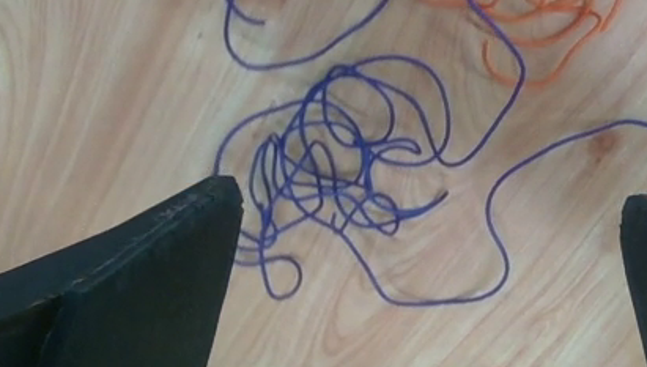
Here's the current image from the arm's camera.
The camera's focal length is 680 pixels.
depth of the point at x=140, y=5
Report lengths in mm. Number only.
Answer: 310
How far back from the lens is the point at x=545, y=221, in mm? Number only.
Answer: 311
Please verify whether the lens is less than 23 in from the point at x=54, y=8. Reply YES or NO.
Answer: YES.
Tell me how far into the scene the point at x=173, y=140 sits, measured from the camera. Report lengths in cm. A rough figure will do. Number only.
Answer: 33
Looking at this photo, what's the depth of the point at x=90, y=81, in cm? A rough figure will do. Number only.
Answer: 33
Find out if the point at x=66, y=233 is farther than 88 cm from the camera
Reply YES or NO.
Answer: NO.
